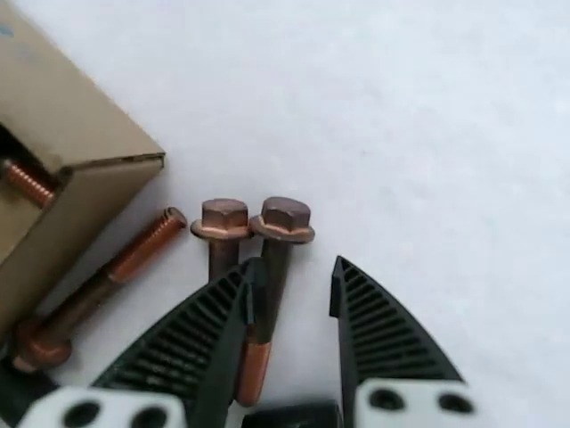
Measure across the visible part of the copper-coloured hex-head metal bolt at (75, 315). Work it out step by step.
True size ≈ 7.2 cm
Endpoints: (13, 365), (172, 240)
Apparent size = √((172 - 13)² + (365 - 240)²) = 202 px
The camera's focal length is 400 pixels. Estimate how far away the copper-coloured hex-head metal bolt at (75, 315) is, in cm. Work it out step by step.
Distance from the camera = focal length × true size / apparent size = 400 × 7.2 / 202 = 14.3 cm
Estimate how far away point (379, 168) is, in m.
0.140
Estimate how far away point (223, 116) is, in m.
0.143
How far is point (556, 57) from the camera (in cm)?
12.9
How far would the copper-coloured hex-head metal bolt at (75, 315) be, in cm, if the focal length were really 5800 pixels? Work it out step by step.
Distance from the camera = focal length × true size / apparent size = 5800 × 7.2 / 202 = 206.7 cm
